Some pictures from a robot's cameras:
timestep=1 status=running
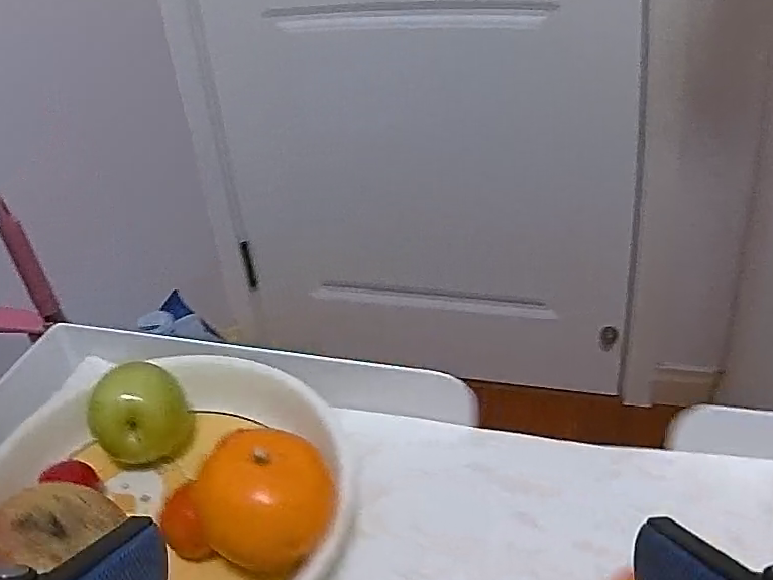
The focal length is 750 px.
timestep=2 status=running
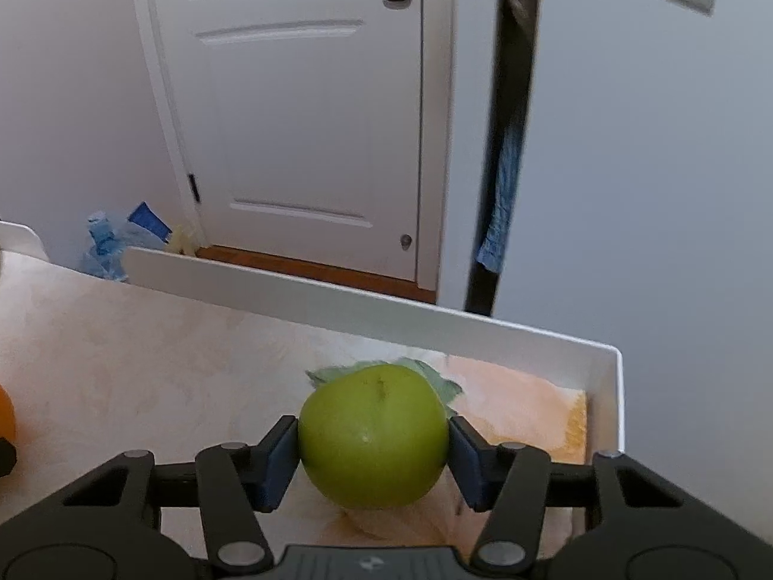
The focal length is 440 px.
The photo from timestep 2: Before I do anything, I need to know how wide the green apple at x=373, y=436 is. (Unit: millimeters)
43 mm.
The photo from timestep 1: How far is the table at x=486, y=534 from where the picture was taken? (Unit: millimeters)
343 mm.
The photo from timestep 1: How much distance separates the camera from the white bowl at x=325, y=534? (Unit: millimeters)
311 mm.
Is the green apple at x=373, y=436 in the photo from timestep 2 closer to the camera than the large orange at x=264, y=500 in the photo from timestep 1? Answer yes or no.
Yes.
